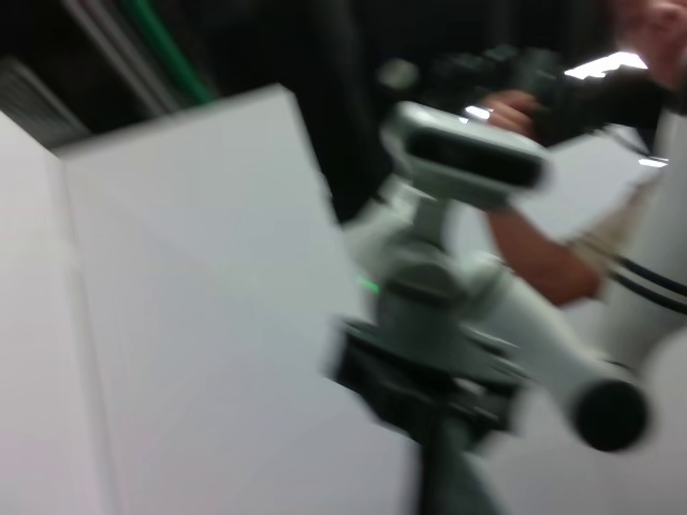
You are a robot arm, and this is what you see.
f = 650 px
Tell me the distance between the camera and the point at 316,59.
A: 7.27m
B: 15.57m
C: 3.39m
C
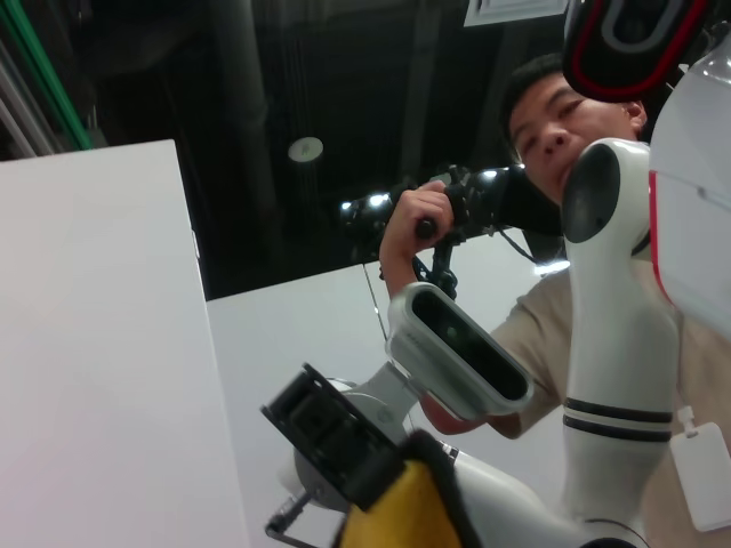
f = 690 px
Tell me the distance between the camera and the point at 73,467.
A: 2.36m
B: 1.36m
C: 0.45m
D: 0.78m
D
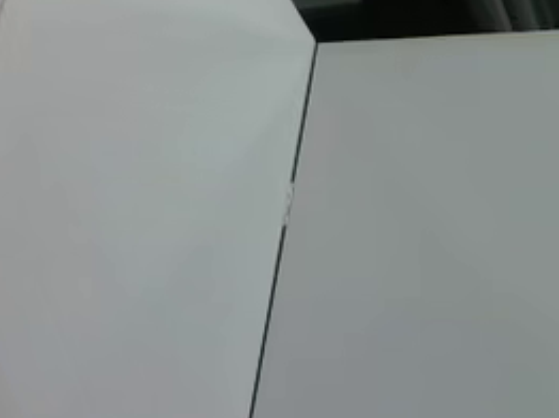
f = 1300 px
Tell me the distance between the camera and the point at 69,387.
A: 0.38m
B: 1.70m
C: 0.18m
D: 0.80m
D
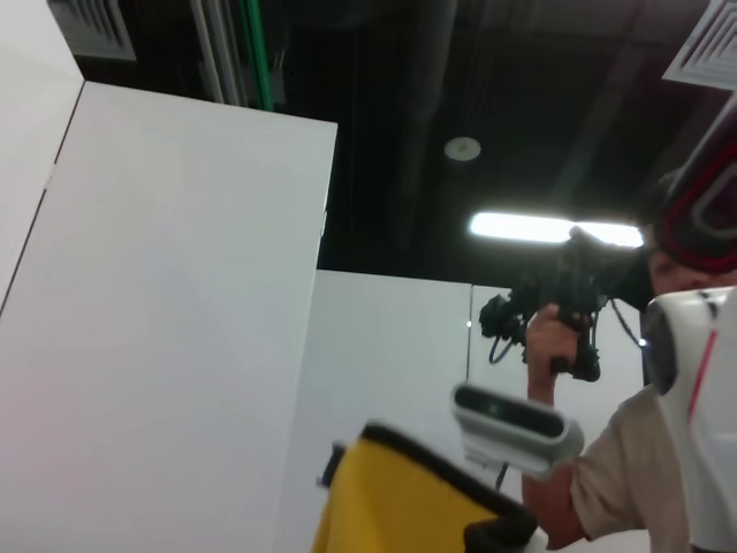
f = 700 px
Tell me the distance between the camera and the point at 58,254.
A: 0.46m
B: 0.95m
B
